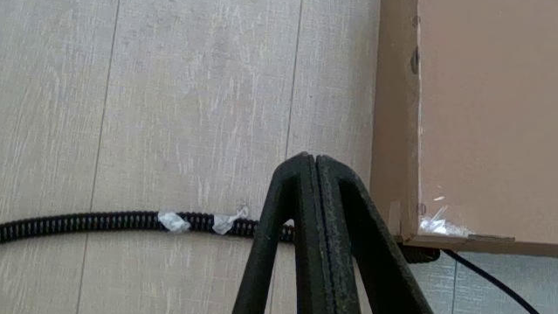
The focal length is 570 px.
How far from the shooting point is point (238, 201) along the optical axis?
0.595 meters

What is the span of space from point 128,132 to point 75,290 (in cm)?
17.2

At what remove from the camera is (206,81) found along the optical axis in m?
0.607

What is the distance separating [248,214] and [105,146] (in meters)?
0.164

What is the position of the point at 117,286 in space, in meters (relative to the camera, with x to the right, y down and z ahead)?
(-0.167, 0.133, 0.573)

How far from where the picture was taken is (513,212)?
0.485 metres

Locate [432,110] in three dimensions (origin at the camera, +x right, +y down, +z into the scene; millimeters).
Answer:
(132, -39, 499)

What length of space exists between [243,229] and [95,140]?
179 mm

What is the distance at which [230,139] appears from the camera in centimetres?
60.4

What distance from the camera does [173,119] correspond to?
0.599 metres

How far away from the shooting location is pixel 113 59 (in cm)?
59.9

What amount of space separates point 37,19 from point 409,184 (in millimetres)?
412

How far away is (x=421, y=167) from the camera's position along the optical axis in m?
0.486

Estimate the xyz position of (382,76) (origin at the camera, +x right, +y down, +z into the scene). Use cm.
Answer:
(10.6, -8.2, 59.7)

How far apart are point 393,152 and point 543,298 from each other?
0.250 metres

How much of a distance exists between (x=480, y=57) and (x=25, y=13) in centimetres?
45.2

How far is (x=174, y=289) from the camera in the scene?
1.900 ft

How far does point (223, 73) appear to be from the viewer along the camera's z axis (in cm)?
61.0
